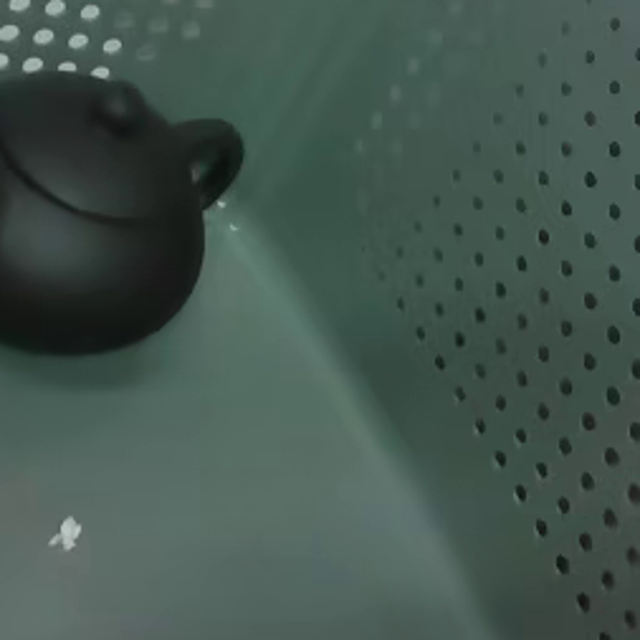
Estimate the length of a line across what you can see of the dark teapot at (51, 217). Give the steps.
Physical size ≈ 7.1 cm
Opposite edges: (6, 341), (101, 80)
Size in pixels = √((101 - 6)² + (341 - 80)²) = 278 px
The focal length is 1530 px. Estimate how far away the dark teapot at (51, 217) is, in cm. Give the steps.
Depth = focal length · physical size / size in pixels = 1530 · 7.1 / 278 = 39.1 cm
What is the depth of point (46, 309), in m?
0.37
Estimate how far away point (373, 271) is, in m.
0.43
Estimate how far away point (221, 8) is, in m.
0.43
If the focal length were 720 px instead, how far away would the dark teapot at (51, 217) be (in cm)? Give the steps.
Depth = focal length · physical size / size in pixels = 720 · 7.1 / 278 = 18.4 cm
